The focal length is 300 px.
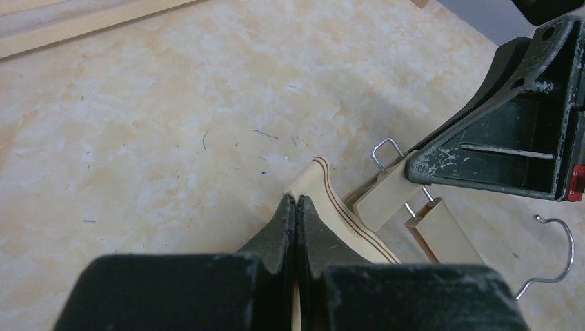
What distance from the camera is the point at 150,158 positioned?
0.241 metres

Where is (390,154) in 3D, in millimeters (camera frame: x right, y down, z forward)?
(93, -11, 298)

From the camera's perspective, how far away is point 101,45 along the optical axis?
277 millimetres

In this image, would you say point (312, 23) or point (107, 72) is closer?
point (107, 72)

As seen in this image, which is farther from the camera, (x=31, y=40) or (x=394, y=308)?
(x=31, y=40)

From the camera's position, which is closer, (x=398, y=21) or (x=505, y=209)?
(x=505, y=209)

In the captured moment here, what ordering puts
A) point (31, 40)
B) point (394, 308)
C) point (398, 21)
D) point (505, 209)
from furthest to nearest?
point (398, 21), point (505, 209), point (31, 40), point (394, 308)

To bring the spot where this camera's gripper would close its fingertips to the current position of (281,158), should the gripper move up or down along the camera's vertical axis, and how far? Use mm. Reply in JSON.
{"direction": "up", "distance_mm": 26}

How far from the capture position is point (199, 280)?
0.032 m

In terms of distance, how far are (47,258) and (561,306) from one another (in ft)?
1.362

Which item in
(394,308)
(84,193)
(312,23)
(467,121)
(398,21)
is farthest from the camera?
(398,21)

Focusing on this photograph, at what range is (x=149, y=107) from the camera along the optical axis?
26.1 centimetres

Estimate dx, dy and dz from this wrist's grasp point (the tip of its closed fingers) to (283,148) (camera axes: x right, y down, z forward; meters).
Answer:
(-0.013, -0.035, 0.124)

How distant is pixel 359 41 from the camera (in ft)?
1.199

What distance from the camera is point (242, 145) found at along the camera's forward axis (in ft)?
0.871

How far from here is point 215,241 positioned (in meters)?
0.224

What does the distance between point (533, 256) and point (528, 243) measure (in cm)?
1.3

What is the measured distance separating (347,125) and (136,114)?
0.641ft

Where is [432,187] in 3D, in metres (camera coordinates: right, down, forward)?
(0.134, 0.021, 0.293)

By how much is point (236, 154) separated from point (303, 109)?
0.277 feet

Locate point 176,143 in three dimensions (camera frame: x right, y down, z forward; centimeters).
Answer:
(-10.3, -1.9, 25.2)

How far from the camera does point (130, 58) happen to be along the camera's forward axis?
10.99 inches

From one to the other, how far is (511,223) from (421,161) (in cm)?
19.8

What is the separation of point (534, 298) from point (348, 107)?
0.804 ft

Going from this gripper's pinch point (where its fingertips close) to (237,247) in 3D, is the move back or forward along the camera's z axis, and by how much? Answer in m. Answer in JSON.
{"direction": "forward", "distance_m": 0.077}

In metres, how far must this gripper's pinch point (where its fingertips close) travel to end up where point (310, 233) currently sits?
0.053

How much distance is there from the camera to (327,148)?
28.4 cm
